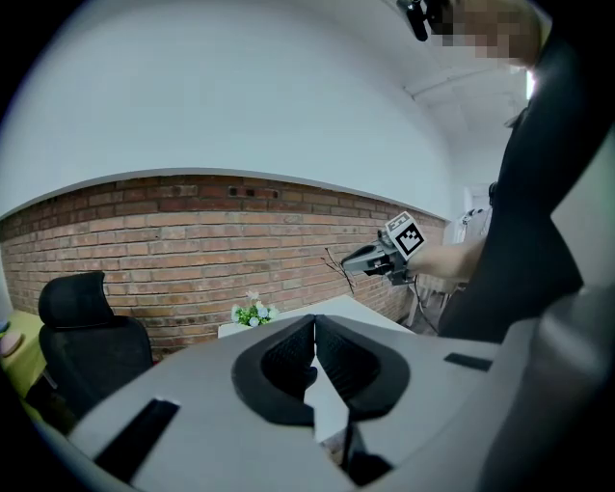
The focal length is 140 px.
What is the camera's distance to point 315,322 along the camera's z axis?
0.326ft

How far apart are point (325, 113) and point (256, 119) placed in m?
0.359

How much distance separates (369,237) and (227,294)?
3.256 feet

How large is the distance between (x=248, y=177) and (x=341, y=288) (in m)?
0.879

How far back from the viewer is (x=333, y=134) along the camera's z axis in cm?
61.7

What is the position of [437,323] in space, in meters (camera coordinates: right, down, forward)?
(1.879, 1.138, 1.533)

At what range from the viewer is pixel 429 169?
124.4cm

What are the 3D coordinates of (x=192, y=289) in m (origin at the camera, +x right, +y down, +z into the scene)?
(-0.526, 0.201, 0.550)

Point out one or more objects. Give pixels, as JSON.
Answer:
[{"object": "glasses", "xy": [337, 266]}]

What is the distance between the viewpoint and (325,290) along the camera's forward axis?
90.8cm

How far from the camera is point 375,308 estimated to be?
123.4cm

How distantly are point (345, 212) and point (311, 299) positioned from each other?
0.588 m

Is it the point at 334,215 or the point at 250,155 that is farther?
the point at 334,215

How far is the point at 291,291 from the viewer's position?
0.793 m

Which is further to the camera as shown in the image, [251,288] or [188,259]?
[251,288]

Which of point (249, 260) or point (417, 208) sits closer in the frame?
point (249, 260)

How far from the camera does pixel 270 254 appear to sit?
71.1cm

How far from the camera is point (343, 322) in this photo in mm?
89
